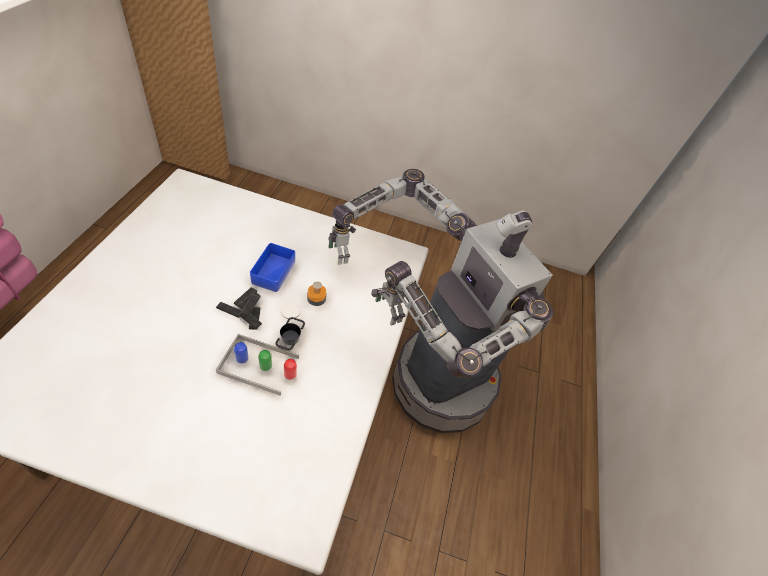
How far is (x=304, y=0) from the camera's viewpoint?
106.06 inches

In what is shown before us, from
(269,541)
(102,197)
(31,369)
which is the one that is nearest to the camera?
(269,541)

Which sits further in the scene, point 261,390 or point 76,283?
point 76,283

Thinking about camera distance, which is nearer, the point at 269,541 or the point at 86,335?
the point at 269,541

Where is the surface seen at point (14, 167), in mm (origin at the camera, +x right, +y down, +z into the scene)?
(-1960, -639, 2426)

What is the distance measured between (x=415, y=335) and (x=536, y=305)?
1.060 metres

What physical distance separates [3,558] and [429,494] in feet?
6.256

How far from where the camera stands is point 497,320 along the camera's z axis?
187.0 centimetres

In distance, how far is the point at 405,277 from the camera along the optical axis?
1.631m

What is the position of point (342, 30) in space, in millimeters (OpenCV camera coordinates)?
(-250, -1552, 2756)

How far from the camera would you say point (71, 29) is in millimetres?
2493

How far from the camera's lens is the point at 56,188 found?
2.728 meters

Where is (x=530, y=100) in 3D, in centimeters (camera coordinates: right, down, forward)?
(87.8, -112.3, 274.1)

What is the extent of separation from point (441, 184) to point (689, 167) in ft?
5.007

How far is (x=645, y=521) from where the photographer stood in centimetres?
205.3

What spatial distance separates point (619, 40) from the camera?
2.393 metres

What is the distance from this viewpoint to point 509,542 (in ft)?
7.505

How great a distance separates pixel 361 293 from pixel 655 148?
6.571 feet

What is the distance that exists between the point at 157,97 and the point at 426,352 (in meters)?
2.598

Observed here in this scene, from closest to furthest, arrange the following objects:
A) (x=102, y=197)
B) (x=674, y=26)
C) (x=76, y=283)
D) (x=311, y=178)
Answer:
(x=76, y=283) < (x=674, y=26) < (x=102, y=197) < (x=311, y=178)

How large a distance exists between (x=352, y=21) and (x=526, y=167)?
4.661 feet

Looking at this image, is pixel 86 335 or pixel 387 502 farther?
pixel 387 502

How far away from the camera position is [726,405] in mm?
1799
